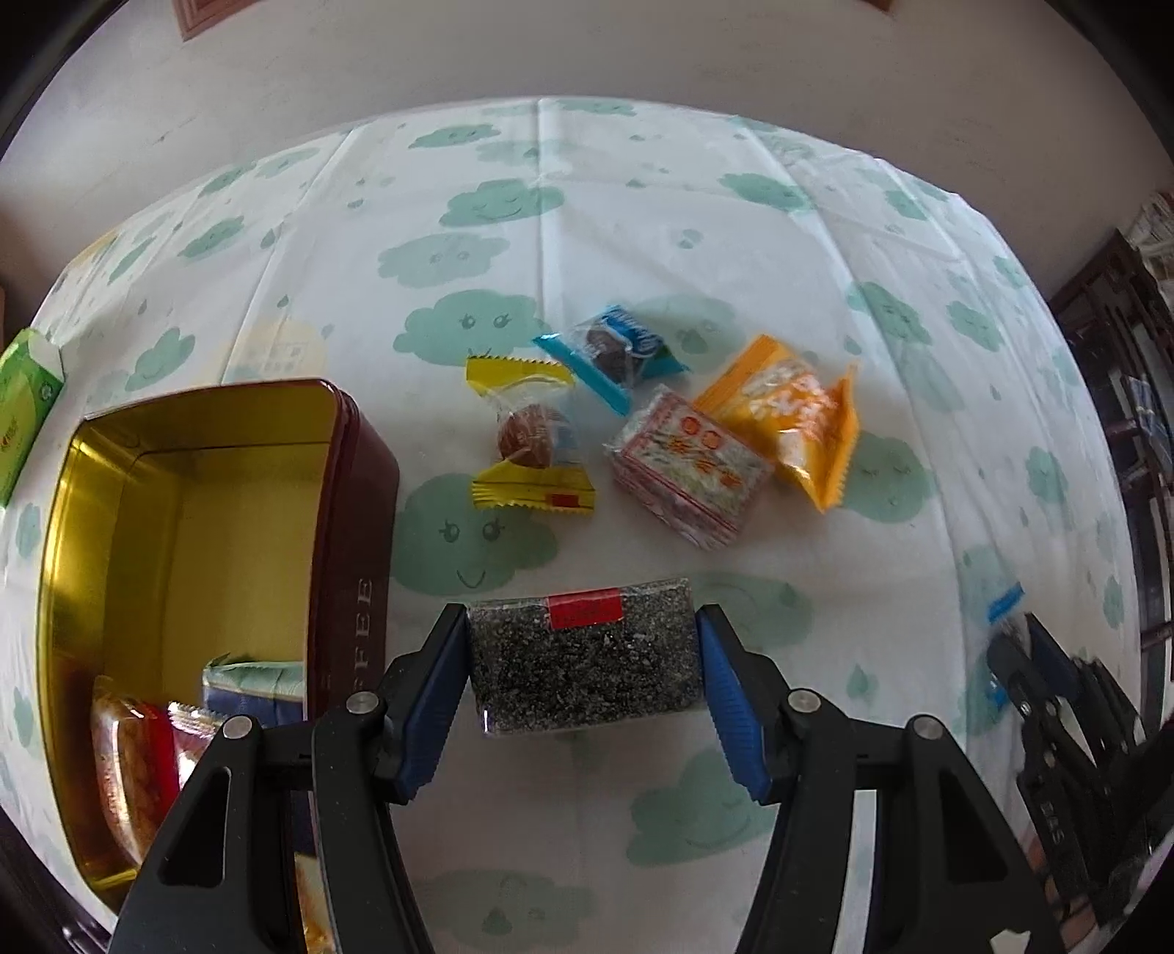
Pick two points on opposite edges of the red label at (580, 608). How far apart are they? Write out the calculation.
Actual size ≈ 1.8 cm
Endpoints: (549, 613), (621, 603)
Size in the image = √((621 − 549)² + (613 − 603)²) = 73 px
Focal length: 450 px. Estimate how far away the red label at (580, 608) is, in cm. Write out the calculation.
Distance = focal length × actual size / size in the image = 450 × 1.8 / 73 = 11.1 cm
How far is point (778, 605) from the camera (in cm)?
15.1
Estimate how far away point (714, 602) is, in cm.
15.0
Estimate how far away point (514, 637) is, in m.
0.104
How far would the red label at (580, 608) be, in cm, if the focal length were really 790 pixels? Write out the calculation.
Distance = focal length × actual size / size in the image = 790 × 1.8 / 73 = 19.5 cm
